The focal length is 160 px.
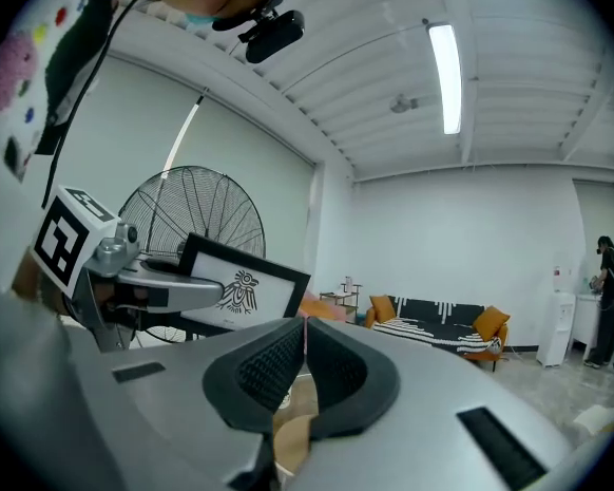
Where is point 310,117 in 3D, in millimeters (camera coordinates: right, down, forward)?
(46, -1680, 1761)

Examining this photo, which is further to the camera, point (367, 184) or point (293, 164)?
point (367, 184)

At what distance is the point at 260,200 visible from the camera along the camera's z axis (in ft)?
5.447

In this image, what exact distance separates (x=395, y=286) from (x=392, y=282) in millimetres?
74

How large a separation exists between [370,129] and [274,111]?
1.290 m

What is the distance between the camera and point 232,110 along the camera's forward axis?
1.325 meters

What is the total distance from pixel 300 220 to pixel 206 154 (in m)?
1.344

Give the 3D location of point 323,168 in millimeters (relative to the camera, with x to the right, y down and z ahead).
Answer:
(242, -1144, 2218)

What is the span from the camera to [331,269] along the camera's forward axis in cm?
232.3

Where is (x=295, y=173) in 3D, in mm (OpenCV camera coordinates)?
(-153, -986, 2073)

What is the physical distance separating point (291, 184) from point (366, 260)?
1.731 meters

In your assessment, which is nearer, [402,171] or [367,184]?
[402,171]

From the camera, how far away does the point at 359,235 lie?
2.779m

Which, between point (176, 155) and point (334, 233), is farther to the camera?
point (334, 233)

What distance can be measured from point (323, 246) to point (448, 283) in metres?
1.887

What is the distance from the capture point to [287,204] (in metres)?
1.960

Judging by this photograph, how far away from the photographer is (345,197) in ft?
8.756

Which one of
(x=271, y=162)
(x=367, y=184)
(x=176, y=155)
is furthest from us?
(x=367, y=184)

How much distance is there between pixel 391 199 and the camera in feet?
8.185

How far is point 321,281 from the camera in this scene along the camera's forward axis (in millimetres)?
2125

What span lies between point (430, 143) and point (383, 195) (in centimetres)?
115.8

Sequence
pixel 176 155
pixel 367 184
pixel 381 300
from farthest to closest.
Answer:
pixel 367 184 > pixel 381 300 > pixel 176 155

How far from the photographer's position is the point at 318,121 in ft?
5.962
